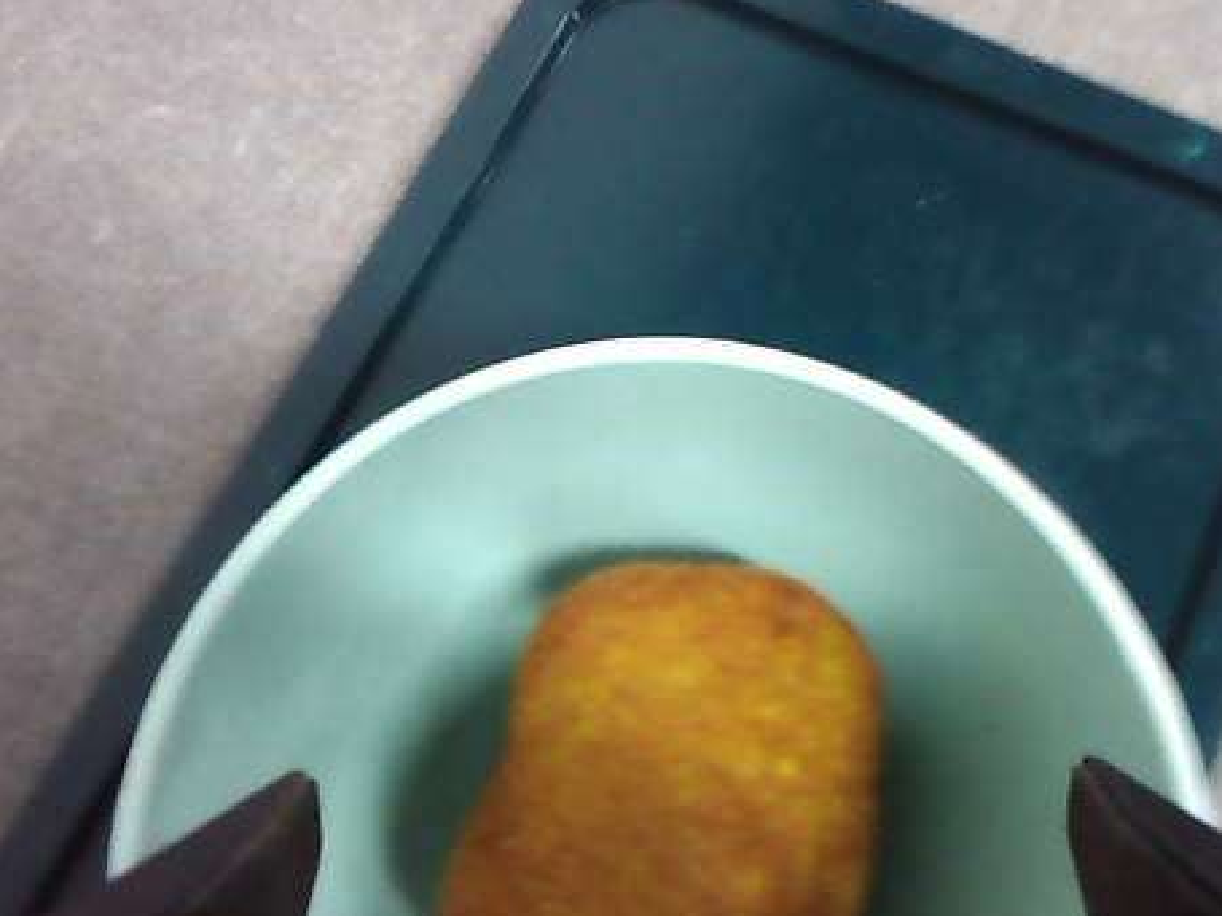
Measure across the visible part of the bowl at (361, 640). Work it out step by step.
Physical span ≈ 12.0 cm
Edge pixels: (132, 744), (1193, 744)
Span in pixels = 1193 − 132 = 1061 px
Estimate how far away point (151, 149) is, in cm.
23.5
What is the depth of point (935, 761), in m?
0.18
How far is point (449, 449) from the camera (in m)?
0.16
